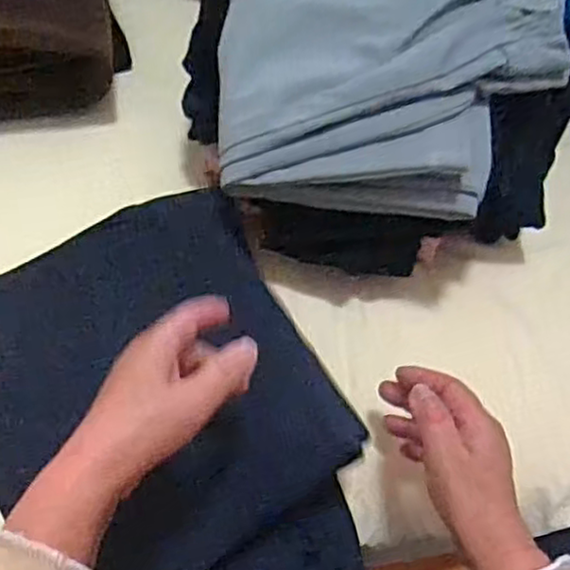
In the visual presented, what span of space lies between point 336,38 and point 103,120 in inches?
8.89

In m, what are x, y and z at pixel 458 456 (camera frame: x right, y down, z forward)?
(0.096, 0.098, 0.390)

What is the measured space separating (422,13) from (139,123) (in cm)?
24.3

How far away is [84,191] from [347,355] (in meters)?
0.260

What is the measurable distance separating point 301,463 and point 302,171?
0.196 m

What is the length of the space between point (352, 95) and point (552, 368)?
25.9 centimetres

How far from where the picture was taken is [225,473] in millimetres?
473

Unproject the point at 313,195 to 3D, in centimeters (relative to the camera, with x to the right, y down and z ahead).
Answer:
(1.6, -5.5, 49.0)

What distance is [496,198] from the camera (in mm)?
597

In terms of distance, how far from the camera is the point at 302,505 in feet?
1.530

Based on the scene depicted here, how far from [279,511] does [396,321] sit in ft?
0.590

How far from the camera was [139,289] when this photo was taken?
0.522 meters

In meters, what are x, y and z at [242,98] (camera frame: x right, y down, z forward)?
(-0.031, -0.115, 0.481)

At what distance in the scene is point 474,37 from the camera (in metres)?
0.498

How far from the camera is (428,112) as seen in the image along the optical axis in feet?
1.613

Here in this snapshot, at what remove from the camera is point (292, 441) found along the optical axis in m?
0.478

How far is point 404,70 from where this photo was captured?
1.591 feet

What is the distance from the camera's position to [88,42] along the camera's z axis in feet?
1.919
